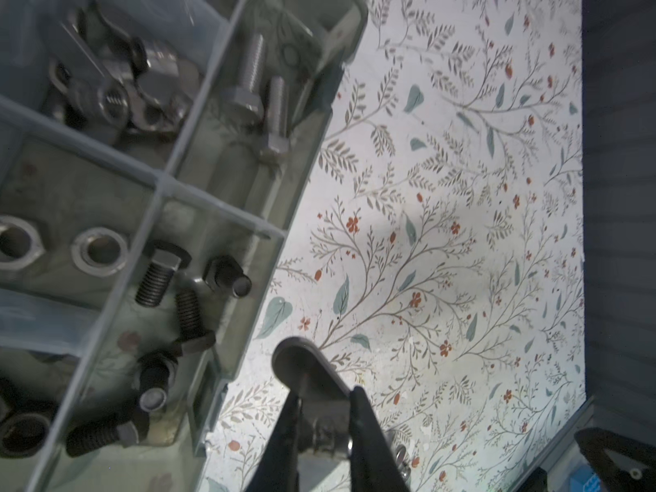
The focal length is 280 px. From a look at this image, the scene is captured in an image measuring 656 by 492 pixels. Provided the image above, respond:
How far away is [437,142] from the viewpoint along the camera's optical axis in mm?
286

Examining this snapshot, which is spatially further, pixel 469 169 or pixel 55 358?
pixel 469 169

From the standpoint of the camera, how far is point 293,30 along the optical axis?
199mm

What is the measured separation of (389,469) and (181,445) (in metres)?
0.178

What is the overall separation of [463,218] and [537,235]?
0.558ft

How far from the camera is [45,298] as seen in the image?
14.1 cm

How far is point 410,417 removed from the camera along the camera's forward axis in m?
0.289

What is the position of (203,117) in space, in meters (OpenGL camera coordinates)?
(-0.079, 0.076, -0.174)

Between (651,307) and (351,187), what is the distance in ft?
1.883

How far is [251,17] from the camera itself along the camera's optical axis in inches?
7.22

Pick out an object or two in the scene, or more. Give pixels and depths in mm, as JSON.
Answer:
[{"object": "silver wing nut", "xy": [305, 366], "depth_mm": 85}]

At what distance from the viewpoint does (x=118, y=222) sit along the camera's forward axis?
15.5 centimetres

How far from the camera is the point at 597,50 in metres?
0.458

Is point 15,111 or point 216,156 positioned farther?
point 216,156

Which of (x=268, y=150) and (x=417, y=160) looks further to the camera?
(x=417, y=160)

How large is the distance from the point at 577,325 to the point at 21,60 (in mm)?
707

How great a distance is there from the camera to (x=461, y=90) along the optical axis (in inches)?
11.82

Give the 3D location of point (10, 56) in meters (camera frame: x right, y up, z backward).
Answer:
(-0.122, 0.068, -0.105)
